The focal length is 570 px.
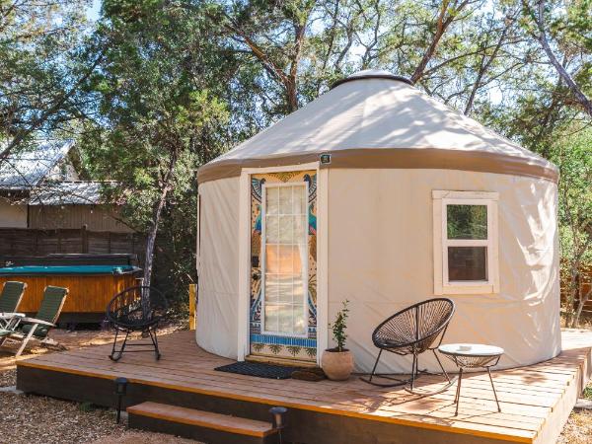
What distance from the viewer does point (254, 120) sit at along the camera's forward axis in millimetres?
12023

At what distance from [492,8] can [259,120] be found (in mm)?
5360

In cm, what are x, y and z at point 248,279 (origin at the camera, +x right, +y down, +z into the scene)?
(-46, 55, 545)

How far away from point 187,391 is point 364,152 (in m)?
2.48

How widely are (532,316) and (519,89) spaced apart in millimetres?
7499

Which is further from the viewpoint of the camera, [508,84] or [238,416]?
[508,84]

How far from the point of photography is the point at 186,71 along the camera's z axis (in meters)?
10.0

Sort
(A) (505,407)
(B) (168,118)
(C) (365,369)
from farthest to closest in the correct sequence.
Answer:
(B) (168,118)
(C) (365,369)
(A) (505,407)

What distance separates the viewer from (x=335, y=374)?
4637 millimetres

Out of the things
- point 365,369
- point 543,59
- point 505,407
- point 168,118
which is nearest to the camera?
point 505,407

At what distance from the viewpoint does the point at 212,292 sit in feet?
19.7

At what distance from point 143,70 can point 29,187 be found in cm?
427

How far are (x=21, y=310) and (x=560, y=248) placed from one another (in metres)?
9.87

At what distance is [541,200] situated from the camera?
18.6 feet

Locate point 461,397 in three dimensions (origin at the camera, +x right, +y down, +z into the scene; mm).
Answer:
(1201, 1273, 4148)

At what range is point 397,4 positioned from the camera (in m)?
13.2

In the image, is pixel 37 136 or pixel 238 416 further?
pixel 37 136

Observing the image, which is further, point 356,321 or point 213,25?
point 213,25

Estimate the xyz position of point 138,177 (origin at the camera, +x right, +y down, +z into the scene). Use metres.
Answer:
(-2.48, -0.71, 8.98)

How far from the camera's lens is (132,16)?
9.55 m

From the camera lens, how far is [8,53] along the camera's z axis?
9.52m

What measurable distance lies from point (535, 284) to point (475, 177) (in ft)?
4.13

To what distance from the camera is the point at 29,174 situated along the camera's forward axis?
44.7 feet
